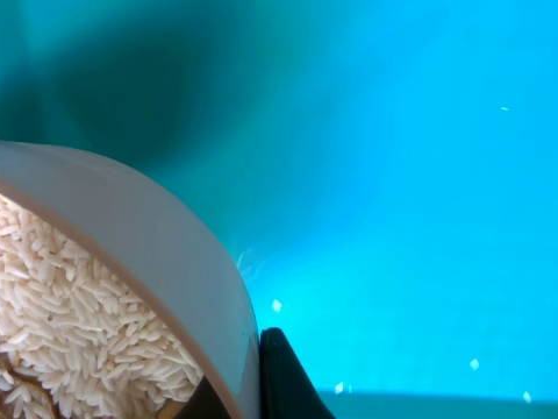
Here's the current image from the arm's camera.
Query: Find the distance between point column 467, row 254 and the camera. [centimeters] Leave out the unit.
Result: 20.2
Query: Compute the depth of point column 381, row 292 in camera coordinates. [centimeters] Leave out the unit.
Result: 20.9
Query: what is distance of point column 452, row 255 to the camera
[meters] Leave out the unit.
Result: 0.201
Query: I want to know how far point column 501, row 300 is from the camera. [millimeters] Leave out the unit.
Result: 217
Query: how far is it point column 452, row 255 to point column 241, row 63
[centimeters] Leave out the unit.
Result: 14.3
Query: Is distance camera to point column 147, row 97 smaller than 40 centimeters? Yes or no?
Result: Yes
